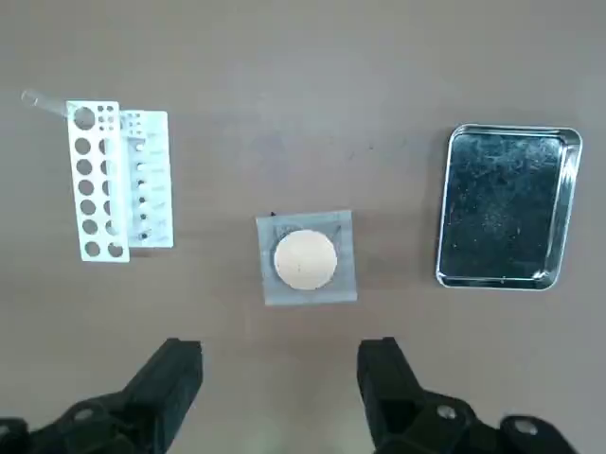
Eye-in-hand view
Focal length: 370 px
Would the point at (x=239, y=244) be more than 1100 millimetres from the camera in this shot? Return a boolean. false
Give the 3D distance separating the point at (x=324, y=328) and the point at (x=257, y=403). 194 millimetres
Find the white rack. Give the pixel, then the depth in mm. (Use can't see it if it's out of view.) (x=88, y=193), 506 millimetres
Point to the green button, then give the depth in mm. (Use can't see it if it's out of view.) can't see it
